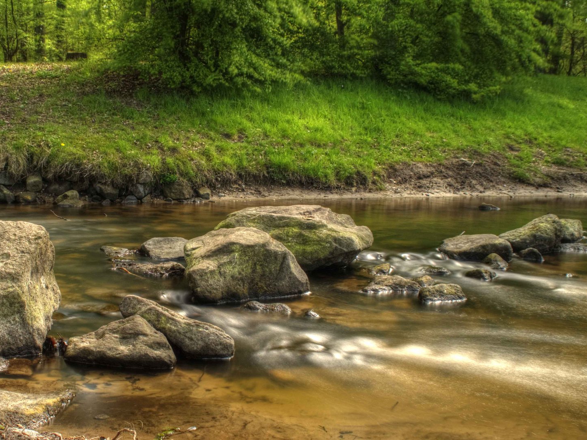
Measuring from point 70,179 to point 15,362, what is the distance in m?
11.6

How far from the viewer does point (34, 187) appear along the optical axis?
15.0 meters

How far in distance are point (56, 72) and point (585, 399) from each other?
66.3 feet

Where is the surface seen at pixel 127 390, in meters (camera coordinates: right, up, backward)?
(-1.19, -1.23, -4.30)

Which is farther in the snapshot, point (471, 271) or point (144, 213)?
point (144, 213)

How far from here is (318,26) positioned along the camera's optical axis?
24155mm

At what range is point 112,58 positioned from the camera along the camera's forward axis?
2024 centimetres

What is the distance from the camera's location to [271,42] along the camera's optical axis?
20599 millimetres

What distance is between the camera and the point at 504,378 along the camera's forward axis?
16.9 feet

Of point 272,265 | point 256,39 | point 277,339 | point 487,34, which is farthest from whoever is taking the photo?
point 487,34

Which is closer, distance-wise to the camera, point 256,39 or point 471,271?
point 471,271

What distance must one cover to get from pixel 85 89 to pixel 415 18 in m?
13.5

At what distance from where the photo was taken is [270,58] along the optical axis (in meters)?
21.0

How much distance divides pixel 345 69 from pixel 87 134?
38.5 feet

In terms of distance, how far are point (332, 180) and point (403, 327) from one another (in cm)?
1276

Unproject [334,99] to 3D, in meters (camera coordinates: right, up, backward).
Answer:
(1.46, 4.42, -23.02)

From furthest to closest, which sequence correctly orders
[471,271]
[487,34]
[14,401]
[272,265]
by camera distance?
[487,34] > [471,271] > [272,265] > [14,401]

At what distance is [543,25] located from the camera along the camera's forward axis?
31677 mm

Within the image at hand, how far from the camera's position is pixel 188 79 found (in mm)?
19680

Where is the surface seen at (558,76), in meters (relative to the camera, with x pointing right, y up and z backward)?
(13.69, 7.55, -34.67)

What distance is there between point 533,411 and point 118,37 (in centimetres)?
1926

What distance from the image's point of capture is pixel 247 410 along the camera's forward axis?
13.7ft

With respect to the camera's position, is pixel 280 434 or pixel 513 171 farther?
pixel 513 171
